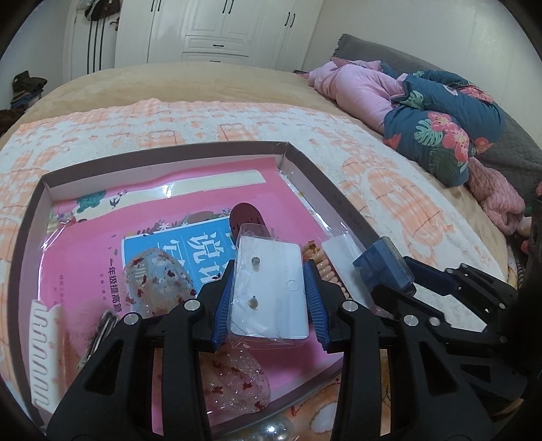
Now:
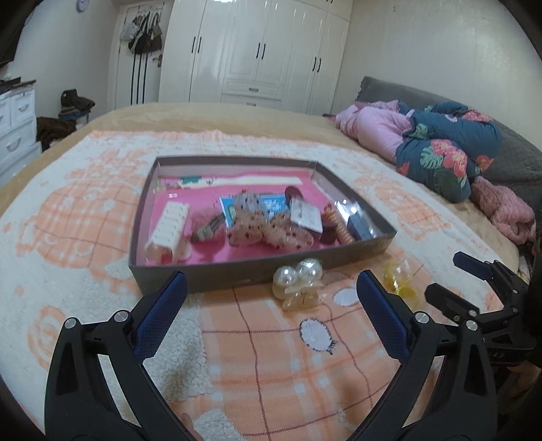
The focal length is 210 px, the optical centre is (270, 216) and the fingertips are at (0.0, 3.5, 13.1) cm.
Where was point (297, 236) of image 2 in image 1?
[241, 375]
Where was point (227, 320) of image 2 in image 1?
out of view
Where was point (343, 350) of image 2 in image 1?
out of view
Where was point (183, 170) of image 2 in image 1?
[82, 186]
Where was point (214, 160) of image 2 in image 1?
[125, 162]
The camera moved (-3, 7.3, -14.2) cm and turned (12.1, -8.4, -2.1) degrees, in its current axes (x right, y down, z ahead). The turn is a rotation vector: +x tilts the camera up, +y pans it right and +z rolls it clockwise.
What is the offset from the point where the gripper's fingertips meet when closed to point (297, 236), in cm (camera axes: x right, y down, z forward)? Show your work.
Match in image 1: (241, 375)
Lens distortion: too large to triangulate
Depth by eye ≈ 20.7 cm
Right of the camera = (x − centre x) × depth ÷ focal length = (297 − 270) × 20.7 ÷ 210 = 2.7 cm
Down from the camera = (y − centre y) × depth ÷ focal length = (236 − 216) × 20.7 ÷ 210 = 2.0 cm
Offset = (right, down, depth) − fingertips = (2.7, 2.0, 20.7) − (0.0, 3.5, 13.1) = (2.7, -1.5, 7.6) cm
Is that point where the fingertips would close? no
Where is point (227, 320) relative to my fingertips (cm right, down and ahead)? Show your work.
Match in image 1: out of view, so can't triangulate
Depth by eye ≈ 14.7 cm
Right of the camera ≈ -3.4 cm
Down from the camera ≈ 8.1 cm
Offset = (right, down, depth) − fingertips = (-3.4, 8.1, 14.7) − (0.0, 3.5, 13.1) = (-3.4, 4.6, 1.6) cm
Is that point where the fingertips would close? no
